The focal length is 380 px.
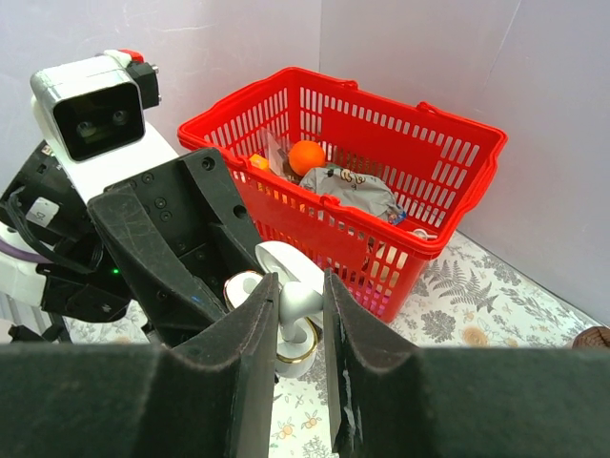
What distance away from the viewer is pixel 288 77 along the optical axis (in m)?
0.753

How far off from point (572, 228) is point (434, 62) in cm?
37.8

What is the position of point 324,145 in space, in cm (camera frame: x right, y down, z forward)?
(4.2, -19.1, 81.8)

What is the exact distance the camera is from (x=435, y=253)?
1.412 ft

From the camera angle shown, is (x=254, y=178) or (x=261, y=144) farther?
(x=261, y=144)

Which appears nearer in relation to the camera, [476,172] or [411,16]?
[476,172]

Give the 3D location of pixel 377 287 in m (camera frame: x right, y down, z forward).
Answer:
(0.115, 0.086, 0.593)

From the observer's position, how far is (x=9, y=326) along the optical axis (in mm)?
446

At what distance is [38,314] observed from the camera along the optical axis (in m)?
0.608

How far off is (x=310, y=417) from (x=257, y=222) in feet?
1.025

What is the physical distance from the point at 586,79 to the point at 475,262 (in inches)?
13.67

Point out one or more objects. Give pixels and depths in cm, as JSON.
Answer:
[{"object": "earbud", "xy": [303, 298], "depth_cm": 14.9}]

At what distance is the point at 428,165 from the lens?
0.699 metres

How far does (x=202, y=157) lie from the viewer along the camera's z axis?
0.686 feet

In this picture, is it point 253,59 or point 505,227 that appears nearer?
point 505,227

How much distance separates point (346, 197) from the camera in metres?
0.629

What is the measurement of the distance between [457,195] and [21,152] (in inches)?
30.11

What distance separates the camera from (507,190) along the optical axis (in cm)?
68.2
